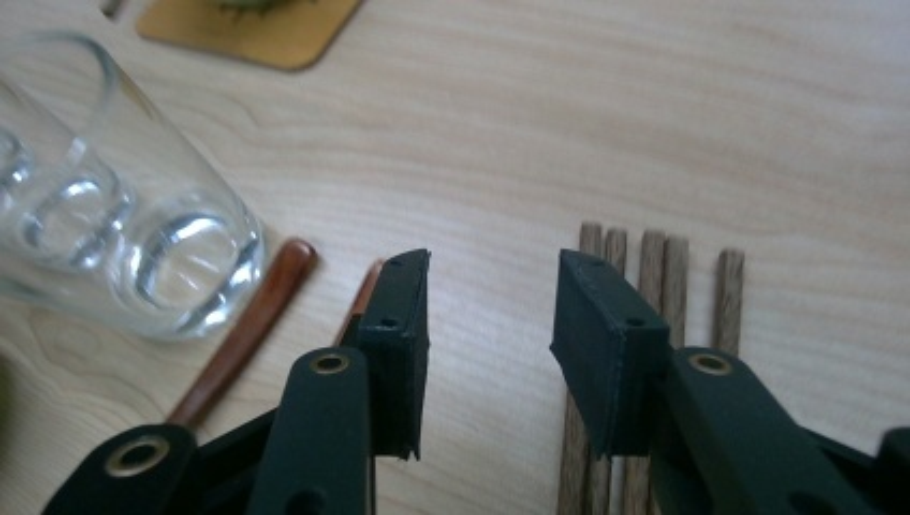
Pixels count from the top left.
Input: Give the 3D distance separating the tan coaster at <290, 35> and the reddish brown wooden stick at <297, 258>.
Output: roughly 5.5 inches
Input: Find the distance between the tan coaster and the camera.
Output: About 9.6 inches from the camera.
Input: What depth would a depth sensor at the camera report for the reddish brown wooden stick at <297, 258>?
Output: 7.0 inches from the camera.
